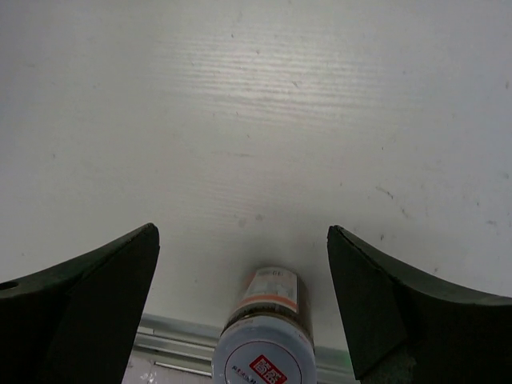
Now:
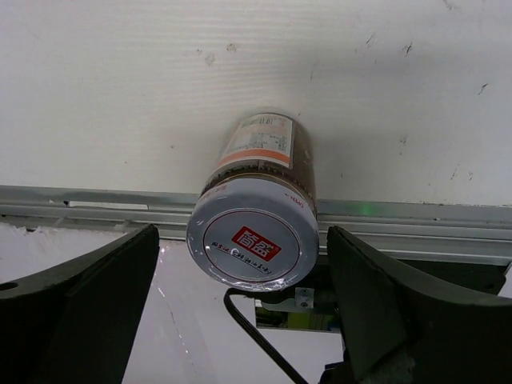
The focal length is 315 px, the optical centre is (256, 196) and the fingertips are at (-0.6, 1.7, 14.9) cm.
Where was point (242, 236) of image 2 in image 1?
[258, 363]
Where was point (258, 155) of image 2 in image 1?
[274, 299]
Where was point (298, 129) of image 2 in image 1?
[300, 283]
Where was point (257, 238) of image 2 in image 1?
[269, 366]
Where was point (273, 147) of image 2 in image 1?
[284, 295]
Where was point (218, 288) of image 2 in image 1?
out of view
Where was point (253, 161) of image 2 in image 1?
[270, 303]
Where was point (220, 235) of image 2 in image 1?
[241, 360]
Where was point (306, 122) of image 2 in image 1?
[306, 278]
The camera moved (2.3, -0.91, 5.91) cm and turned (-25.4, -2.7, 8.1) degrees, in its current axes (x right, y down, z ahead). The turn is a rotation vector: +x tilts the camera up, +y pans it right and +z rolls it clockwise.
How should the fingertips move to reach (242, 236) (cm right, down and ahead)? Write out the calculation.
In image 1: (258, 363)
Lens distortion: small
Corrected for the turn = (258, 363) rotated by (25.4, 2.7, -8.1) degrees = (284, 208)
Shift in x = 284 − 242 = 42 px
Pixels from centre = 284 − 256 = 28 px
Depth = (focal length × move right − pixels from centre × move ahead) / shift = (315 × 2.3 − 28 × 5.91) / 42 = (724.5 − 165.48) / 42 = 559.02 / 42 = 13.3 cm
Right of the camera = (x − centre x) × depth / focal length = (242 − 256) × 13.3 / 315 = -0.6 cm
Down from the camera = (y − centre y) × depth / focal length = (236 − 196) × 13.3 / 315 = 1.7 cm
From the fingertips = (right, down, depth) − fingertips = (-0.6, 1.7, 13.3) − (-0.6, 1.7, 14.9) = (0.0, 0.0, -1.6) cm
Between the fingers? maybe
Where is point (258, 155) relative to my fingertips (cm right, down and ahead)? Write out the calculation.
In image 1: (274, 299)
Lens distortion: small
Corrected for the turn = (274, 299) rotated by (25.4, 2.7, -8.1) degrees = (292, 152)
Shift in x = 292 − 258 = 34 px
Pixels from centre = 292 − 256 = 36 px
Depth = (focal length × move right − pixels from centre × move ahead) / shift = (315 × 2.3 − 36 × 5.91) / 34 = (724.5 − 212.76) / 34 = 511.74 / 34 = 15.1 cm
Right of the camera = (x − centre x) × depth / focal length = (258 − 256) × 15.1 / 315 = 0.1 cm
Down from the camera = (y − centre y) × depth / focal length = (155 − 196) × 15.1 / 315 = -2.0 cm
From the fingertips = (right, down, depth) − fingertips = (0.1, -2.0, 15.1) − (-0.6, 1.7, 14.9) = (0.7, -3.7, 0.2) cm
Between the fingers? no
